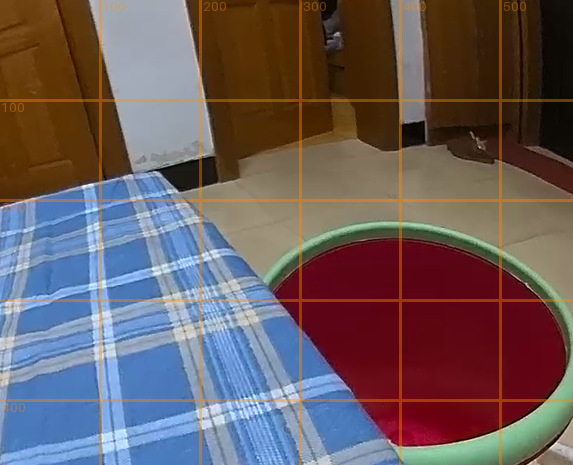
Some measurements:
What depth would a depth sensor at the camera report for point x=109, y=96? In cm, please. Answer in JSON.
{"estimate_cm": 174}

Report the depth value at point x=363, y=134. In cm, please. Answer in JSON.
{"estimate_cm": 257}

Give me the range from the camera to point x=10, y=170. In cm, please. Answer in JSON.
{"estimate_cm": 194}

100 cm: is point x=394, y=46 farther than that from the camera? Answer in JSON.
{"estimate": true}

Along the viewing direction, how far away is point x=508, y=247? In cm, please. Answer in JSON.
{"estimate_cm": 153}

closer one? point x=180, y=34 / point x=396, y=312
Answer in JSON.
{"estimate": "point x=396, y=312"}

